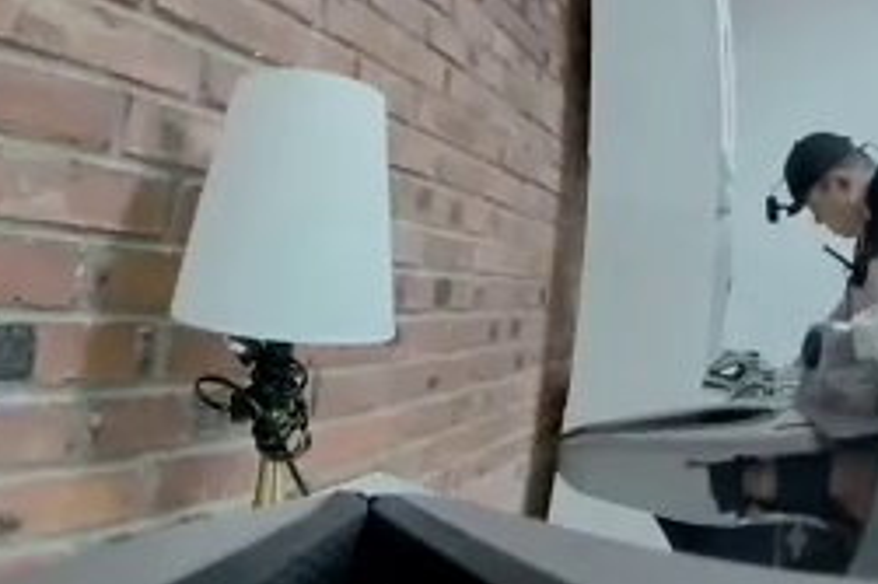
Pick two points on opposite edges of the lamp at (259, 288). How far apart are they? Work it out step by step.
Physical size ≈ 13.9 cm
Edge pixels: (176, 288), (390, 288)
Size in the image = 390 - 176 = 214 px
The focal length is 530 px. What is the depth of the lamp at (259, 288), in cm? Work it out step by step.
Distance = focal length * physical size / size in the image = 530 * 13.9 / 214 = 34.4 cm
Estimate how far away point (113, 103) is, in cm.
37.0
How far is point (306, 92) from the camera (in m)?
0.331
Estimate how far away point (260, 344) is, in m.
0.368
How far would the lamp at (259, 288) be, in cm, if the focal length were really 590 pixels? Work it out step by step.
Distance = focal length * physical size / size in the image = 590 * 13.9 / 214 = 38.3 cm
